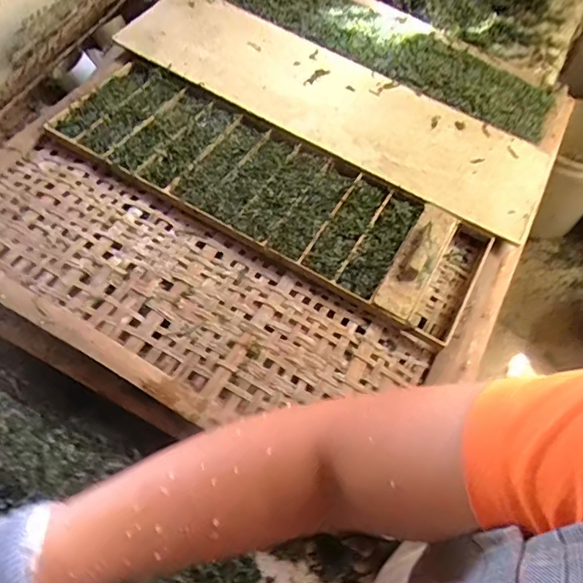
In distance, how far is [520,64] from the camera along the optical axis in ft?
3.495

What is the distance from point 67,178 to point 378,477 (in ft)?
2.304

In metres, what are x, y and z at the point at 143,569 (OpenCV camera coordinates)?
(-0.082, 0.155, 0.273)

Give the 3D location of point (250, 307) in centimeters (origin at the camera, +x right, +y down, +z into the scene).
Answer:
(-5.7, 2.2, 69.0)

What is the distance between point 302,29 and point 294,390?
2.281ft

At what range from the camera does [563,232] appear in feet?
5.685

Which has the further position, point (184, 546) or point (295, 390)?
point (295, 390)

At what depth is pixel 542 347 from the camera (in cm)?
154.7

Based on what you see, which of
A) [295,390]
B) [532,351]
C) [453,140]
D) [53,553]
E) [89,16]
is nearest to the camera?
[53,553]

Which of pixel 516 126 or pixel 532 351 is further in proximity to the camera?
pixel 532 351

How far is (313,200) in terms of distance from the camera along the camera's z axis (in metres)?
0.777

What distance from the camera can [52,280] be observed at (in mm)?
678

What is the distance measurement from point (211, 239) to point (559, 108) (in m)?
0.754

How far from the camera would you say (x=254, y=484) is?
27.4 centimetres

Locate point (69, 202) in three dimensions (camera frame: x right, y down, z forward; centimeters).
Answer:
(-33.6, -13.5, 74.2)

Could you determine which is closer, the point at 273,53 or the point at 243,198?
the point at 243,198

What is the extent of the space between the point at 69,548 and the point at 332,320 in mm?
477

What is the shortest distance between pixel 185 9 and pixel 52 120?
0.339m

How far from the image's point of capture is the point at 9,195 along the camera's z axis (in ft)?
2.421

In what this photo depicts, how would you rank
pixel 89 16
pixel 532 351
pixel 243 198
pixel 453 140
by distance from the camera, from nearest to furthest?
pixel 243 198, pixel 453 140, pixel 89 16, pixel 532 351

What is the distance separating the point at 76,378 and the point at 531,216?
2.515 ft

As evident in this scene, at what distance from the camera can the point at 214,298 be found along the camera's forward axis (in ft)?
2.263

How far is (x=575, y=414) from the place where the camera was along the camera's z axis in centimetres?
19.7
